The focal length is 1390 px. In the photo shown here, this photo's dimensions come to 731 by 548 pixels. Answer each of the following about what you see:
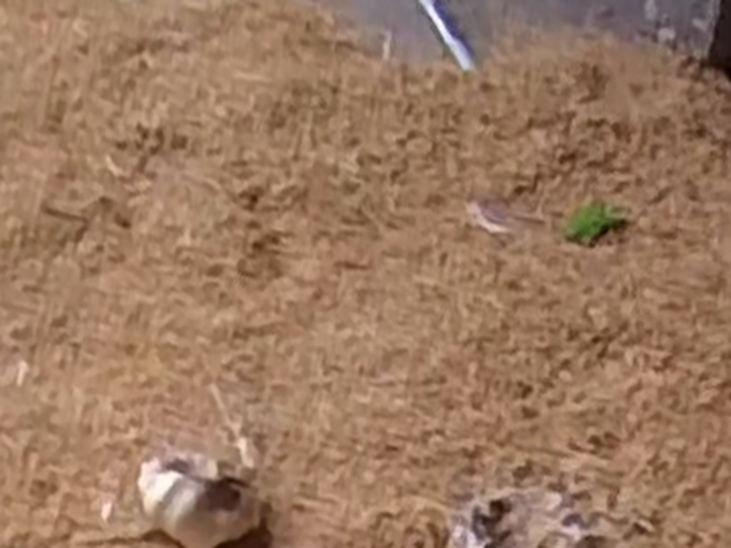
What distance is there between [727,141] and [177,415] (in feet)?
1.763

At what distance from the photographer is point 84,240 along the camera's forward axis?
3.068 ft

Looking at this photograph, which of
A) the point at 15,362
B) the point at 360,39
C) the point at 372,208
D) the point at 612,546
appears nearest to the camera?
the point at 612,546

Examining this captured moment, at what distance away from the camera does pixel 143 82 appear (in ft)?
3.473

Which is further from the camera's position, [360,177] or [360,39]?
[360,39]

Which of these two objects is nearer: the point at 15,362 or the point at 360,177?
the point at 15,362

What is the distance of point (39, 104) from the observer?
1026mm

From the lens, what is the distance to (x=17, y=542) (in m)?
0.780

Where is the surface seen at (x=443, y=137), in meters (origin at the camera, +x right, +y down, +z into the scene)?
(0.060, -0.104, 1.062)

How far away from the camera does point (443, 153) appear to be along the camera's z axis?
3.445 ft

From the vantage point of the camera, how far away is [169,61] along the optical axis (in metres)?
1.088

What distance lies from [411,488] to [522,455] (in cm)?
7.6

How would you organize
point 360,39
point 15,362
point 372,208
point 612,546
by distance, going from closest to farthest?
point 612,546
point 15,362
point 372,208
point 360,39

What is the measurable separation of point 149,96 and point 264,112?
0.087 metres

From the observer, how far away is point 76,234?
0.935m

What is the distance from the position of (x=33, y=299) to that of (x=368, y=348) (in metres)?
0.219

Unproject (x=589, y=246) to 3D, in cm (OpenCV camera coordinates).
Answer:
(16.4, -2.0, 100.8)

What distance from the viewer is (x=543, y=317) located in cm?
93.4

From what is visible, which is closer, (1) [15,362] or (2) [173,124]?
(1) [15,362]

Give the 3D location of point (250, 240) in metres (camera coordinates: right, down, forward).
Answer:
(-0.078, -0.023, 0.952)

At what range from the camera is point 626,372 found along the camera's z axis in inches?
35.55

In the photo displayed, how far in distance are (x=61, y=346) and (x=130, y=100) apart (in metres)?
0.231

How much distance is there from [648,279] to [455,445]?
0.229 meters
